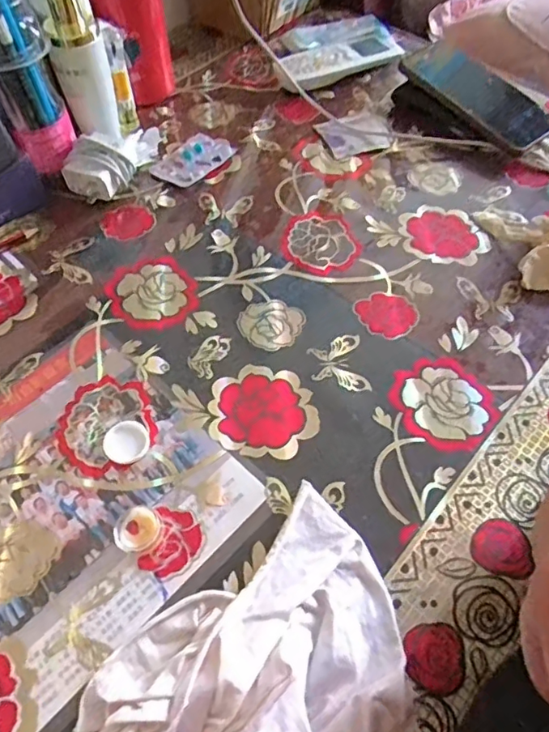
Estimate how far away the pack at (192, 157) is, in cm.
54.9
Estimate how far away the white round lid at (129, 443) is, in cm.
38.5
